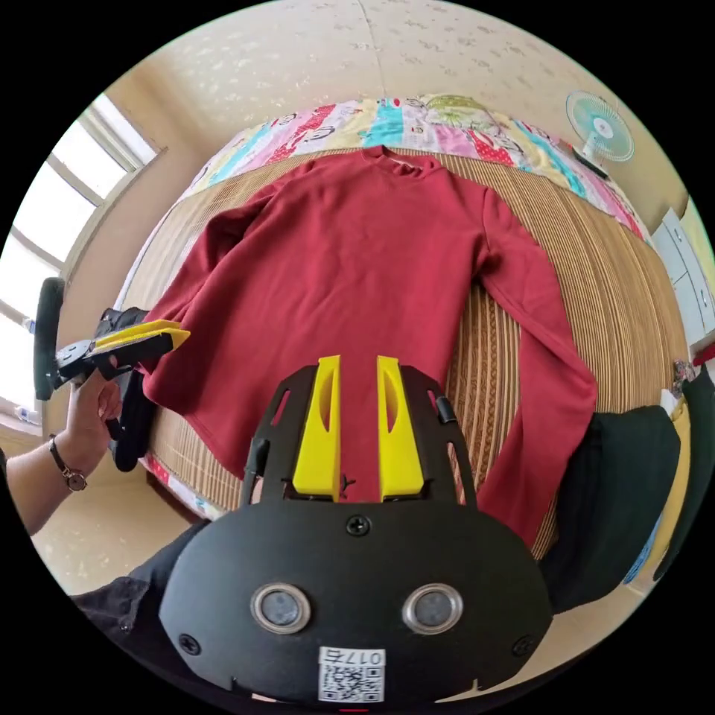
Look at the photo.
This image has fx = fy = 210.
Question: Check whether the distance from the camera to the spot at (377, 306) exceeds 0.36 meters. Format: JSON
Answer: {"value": false}

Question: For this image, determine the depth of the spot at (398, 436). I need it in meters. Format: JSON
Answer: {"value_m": 0.075}

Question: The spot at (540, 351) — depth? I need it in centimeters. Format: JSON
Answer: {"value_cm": 19.5}

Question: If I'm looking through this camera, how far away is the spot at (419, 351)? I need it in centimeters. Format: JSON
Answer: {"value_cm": 21.9}

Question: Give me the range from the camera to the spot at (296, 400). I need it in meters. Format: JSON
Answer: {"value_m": 0.089}

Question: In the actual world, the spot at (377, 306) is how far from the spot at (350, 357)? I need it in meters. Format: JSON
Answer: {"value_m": 0.069}

